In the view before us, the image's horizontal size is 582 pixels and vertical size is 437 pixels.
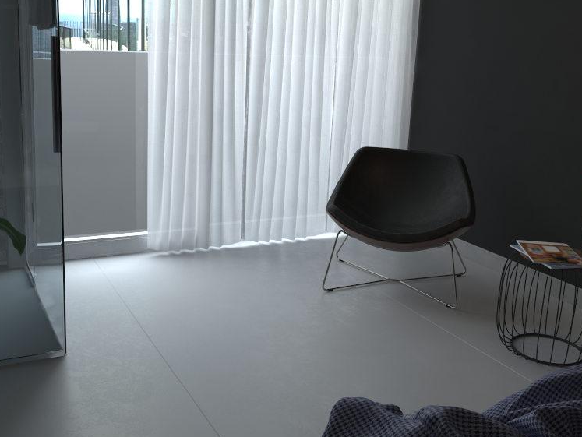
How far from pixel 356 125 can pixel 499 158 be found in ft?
3.16

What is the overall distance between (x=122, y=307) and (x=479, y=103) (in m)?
2.38

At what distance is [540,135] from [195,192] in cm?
197

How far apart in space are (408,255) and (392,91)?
111 centimetres

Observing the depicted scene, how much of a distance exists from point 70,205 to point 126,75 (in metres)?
0.81

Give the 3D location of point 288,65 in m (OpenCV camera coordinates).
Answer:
(-0.01, -0.94, 4.18)

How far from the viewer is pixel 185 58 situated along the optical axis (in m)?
3.85

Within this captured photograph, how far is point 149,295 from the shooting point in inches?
137

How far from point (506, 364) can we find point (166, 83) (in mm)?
2271

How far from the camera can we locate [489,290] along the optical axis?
3.81 meters

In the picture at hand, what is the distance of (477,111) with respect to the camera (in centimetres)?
414

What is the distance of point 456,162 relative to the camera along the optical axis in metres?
3.89

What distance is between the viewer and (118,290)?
139 inches

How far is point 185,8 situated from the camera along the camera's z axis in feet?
12.4

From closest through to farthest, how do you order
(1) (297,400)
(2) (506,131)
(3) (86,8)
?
(1) (297,400) → (3) (86,8) → (2) (506,131)

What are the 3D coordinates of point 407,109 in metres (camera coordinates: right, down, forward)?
(0.79, -0.74, 4.68)

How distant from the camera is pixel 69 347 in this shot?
2.87 m

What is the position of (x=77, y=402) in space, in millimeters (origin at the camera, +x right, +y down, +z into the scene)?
(-761, 654, 2461)

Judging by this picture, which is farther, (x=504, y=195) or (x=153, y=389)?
(x=504, y=195)

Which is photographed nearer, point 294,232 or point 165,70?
point 165,70

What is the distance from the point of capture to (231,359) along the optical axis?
9.34 feet

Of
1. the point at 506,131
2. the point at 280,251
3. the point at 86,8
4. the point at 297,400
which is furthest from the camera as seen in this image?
the point at 280,251

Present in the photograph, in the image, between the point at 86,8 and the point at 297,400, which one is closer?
the point at 297,400
